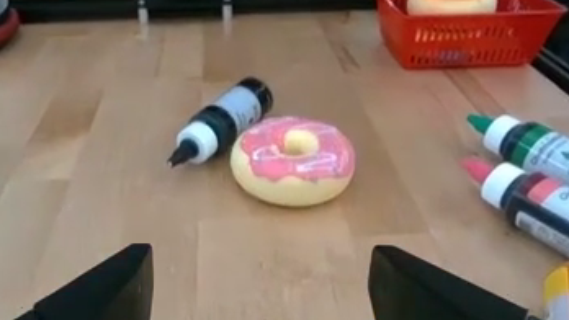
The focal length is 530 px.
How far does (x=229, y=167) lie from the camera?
0.396 metres

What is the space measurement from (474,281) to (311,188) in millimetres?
108

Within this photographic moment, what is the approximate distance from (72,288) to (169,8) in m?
0.648

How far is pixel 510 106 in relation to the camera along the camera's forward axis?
19.76 inches

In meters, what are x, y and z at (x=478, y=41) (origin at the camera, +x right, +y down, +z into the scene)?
(0.185, -0.115, 0.547)

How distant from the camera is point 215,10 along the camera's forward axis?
0.691 m

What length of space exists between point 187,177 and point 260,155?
6.3 cm

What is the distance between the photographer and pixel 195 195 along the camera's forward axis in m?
0.366

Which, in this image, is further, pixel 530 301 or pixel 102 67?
pixel 102 67

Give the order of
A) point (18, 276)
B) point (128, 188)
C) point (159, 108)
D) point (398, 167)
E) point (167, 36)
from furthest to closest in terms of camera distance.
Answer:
1. point (167, 36)
2. point (159, 108)
3. point (398, 167)
4. point (128, 188)
5. point (18, 276)

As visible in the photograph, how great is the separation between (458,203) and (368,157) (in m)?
0.076

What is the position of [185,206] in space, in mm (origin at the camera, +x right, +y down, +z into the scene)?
(-68, 32, 354)

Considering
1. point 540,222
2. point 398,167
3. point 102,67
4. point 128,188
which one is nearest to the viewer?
point 540,222

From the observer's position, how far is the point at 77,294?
2.97 inches

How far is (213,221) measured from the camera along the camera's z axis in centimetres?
34.2

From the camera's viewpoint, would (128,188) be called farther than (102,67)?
No

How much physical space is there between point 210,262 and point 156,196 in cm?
7.6

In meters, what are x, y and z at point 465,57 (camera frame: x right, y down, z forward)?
(0.177, -0.101, 0.559)

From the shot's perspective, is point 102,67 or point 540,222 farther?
point 102,67

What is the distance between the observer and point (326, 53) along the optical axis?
601mm

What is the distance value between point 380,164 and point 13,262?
0.265 meters

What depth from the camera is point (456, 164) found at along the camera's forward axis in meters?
0.415

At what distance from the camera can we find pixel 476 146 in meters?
0.440
